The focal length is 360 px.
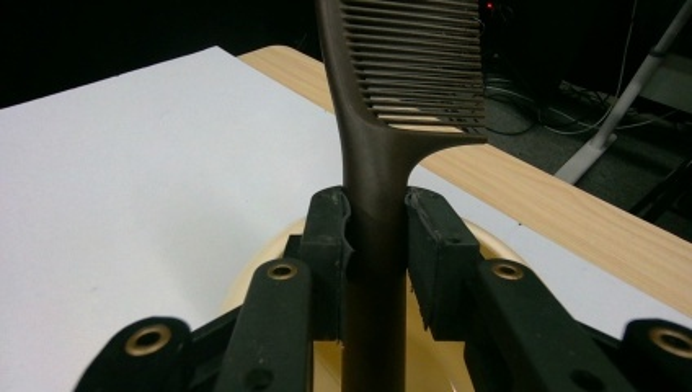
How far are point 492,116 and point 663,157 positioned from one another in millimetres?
646

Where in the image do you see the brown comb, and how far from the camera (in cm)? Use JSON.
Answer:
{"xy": [392, 105], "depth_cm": 8.2}

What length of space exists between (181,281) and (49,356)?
0.067m

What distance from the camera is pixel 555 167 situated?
1315 mm

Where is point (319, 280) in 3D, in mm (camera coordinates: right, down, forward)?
(-5, 17, 70)

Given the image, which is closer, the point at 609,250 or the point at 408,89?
the point at 408,89

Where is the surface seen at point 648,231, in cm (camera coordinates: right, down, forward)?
(23.4, 2.8, 27.2)

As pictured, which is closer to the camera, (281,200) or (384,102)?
(384,102)

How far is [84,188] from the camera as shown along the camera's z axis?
0.259m

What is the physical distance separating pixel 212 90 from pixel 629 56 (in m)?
1.537

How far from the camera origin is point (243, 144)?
0.988 ft

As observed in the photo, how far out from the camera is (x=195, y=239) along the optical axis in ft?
0.753

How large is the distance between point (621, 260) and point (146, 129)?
39.3cm

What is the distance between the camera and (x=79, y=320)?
18.9 centimetres

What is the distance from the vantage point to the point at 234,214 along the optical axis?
0.806ft

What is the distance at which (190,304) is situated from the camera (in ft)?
0.648

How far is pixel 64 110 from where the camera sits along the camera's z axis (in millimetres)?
329

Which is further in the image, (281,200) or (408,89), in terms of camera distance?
(281,200)
